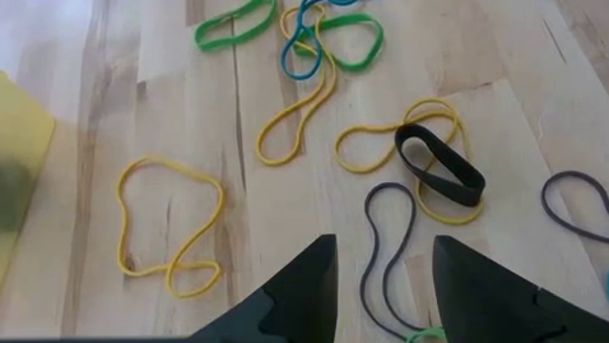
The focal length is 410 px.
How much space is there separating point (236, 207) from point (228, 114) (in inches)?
2.90

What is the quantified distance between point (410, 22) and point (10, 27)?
40.9cm

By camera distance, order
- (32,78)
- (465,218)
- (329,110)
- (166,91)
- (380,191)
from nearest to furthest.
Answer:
1. (465,218)
2. (380,191)
3. (329,110)
4. (166,91)
5. (32,78)

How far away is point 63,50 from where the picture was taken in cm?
40.5

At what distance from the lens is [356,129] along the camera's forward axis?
0.851ft

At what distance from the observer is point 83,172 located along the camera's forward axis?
0.325 m

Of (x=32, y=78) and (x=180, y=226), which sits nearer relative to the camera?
(x=180, y=226)

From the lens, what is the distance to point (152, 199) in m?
0.291

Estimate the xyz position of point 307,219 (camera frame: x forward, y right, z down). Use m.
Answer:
(0.244, 0.002, 0.029)

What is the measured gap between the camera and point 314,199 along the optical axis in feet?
0.816

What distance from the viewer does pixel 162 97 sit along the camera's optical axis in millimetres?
332

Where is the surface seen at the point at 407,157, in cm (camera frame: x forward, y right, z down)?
(23.9, 6.1, -0.8)

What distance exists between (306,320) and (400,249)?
0.529 feet

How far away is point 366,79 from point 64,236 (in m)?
0.235

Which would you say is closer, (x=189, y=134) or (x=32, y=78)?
(x=189, y=134)

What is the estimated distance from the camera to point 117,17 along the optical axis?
398 millimetres

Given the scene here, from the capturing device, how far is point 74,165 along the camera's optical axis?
0.332 metres

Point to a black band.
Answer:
(440, 165)
